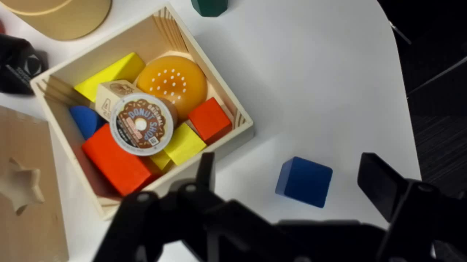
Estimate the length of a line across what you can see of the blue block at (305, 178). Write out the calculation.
Actual size ≈ 2.9 cm
Edge pixels: (298, 200), (311, 161)
Apparent size = √((311 − 298)² + (200 − 161)²) = 41 px
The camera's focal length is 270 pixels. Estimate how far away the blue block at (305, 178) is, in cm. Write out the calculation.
Distance = focal length × actual size ÷ apparent size = 270 × 2.9 ÷ 41 = 19.1 cm
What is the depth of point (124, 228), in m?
0.09
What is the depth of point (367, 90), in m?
0.27
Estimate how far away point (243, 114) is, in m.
0.20
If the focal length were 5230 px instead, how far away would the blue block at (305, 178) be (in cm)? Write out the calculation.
Distance = focal length × actual size ÷ apparent size = 5230 × 2.9 ÷ 41 = 369.9 cm
